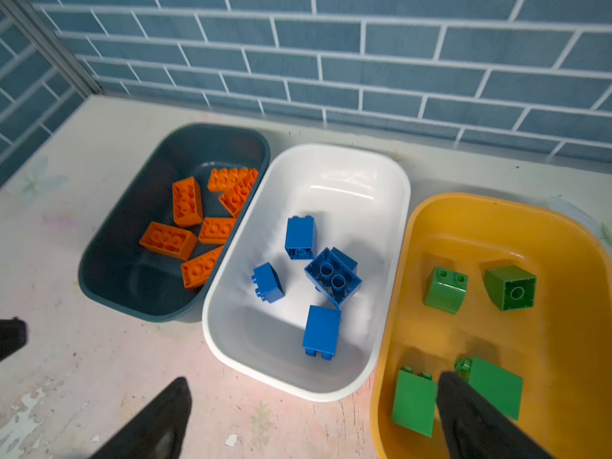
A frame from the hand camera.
Question: How far does point <26, 391> lie from the point of view of this shot (centimeters)?
Answer: 30.0 centimetres

Question: Distance between the yellow tub at pixel <494, 222> and point <103, 300> please
[centimeters]
Answer: 40.9 centimetres

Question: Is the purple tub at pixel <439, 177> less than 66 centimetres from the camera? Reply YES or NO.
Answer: not in this picture

Question: Can you tell how far point <588, 88> is from the camera (centimeters)?
Answer: 29.3 centimetres

